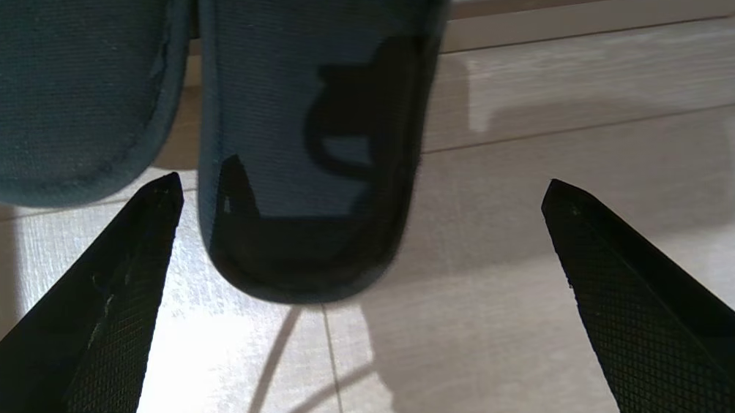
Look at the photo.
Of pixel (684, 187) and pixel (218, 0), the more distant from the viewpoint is pixel (684, 187).
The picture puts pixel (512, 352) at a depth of 10.8 in.
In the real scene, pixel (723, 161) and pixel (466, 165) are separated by 6.2 in, point to point.
